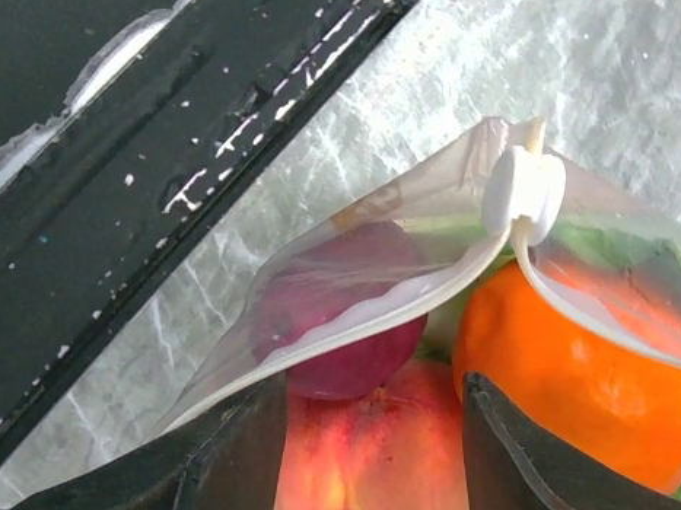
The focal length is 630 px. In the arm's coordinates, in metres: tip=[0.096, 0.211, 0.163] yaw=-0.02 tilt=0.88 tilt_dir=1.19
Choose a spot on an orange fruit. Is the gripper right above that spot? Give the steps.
Orange fruit: at (629, 407)
Going straight down, the gripper lands at: (334, 370)
Gap right in the image: about 0.074 m
Gap up in the image: about -0.010 m
Image right, in the arm's axes = (cos(yaw), sin(yaw)) = (cos(-0.02), sin(-0.02)) = (1.000, -0.020)
Image up, in the arm's axes = (-sin(yaw), cos(yaw)) = (0.020, 1.000)
Move = gap right * image right + gap up * image up = 0.074 * (1.000, -0.020) + (-0.010) * (0.020, 1.000) = (0.074, -0.011) m
Goal = tip + move = (0.096, 0.211) + (0.074, -0.011) = (0.170, 0.200) m
Distance to move = sqrt(0.074^2 + (-0.011)^2) = 0.075 m
Lined up (within 0.02 m)? 0.075 >= 0.02, so no
